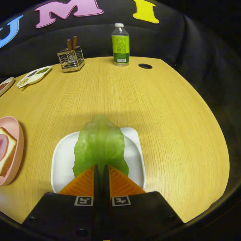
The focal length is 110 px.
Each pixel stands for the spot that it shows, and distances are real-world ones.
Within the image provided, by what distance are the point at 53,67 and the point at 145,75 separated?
456 millimetres

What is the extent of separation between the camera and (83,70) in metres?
0.363

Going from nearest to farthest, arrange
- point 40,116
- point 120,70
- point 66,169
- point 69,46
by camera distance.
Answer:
point 66,169 → point 40,116 → point 69,46 → point 120,70

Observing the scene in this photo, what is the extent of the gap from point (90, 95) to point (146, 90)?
0.460 feet

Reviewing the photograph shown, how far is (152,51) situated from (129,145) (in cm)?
73.0

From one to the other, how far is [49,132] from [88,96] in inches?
5.28

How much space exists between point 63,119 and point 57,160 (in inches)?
3.99

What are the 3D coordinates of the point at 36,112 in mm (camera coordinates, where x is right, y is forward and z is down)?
(-209, 216, -25)

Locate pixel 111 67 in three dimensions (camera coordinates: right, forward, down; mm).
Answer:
(-25, 368, -229)

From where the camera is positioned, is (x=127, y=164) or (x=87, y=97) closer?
(x=127, y=164)

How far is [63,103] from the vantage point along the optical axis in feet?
0.772

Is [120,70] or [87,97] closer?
[87,97]

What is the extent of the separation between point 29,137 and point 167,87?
374 millimetres

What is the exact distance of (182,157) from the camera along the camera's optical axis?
153mm

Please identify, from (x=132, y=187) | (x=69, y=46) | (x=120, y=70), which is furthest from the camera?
(x=120, y=70)

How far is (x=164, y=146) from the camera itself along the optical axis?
167 millimetres

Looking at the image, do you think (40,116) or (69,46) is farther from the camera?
(69,46)

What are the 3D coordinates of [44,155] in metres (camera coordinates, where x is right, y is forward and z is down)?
(-0.131, 0.148, 0.069)

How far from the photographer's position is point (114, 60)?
1.191 ft

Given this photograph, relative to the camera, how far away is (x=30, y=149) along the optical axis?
0.151 metres

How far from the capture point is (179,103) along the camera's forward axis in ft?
0.790

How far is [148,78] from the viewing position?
31.0cm

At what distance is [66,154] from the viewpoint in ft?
0.484
